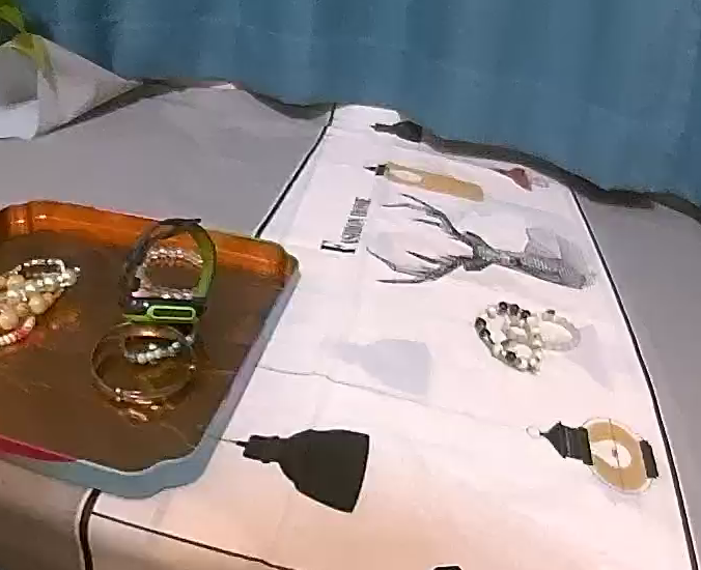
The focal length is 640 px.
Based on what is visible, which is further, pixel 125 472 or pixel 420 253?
pixel 420 253

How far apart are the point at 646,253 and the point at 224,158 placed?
18.62 inches

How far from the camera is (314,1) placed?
745mm

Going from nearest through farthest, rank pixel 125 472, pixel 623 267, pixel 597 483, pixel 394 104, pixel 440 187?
pixel 125 472 < pixel 597 483 < pixel 623 267 < pixel 440 187 < pixel 394 104

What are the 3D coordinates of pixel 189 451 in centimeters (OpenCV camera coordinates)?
(-8.1, 8.4, 30.8)

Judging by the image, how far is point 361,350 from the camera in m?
0.410

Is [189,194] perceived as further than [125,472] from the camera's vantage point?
Yes

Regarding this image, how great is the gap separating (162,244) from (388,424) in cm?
24.2

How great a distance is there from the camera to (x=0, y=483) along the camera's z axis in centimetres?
26.8

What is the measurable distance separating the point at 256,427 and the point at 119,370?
0.298ft

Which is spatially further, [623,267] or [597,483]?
[623,267]

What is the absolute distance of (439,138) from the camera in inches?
33.73

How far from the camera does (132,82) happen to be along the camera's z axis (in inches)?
31.87

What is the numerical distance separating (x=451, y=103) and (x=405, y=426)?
51.4 cm

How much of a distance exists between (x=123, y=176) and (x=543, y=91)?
501 millimetres

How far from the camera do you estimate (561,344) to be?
0.461 meters

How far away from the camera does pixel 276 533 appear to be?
0.903ft

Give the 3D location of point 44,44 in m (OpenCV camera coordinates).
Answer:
(-0.348, -0.308, 0.673)

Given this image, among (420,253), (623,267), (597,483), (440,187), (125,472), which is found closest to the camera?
(125,472)

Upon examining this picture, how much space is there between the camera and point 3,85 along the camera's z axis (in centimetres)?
69.8

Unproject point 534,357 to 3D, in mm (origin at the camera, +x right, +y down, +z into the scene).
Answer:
(131, 46, 438)

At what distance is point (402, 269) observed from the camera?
51.2cm

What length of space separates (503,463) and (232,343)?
0.180 metres
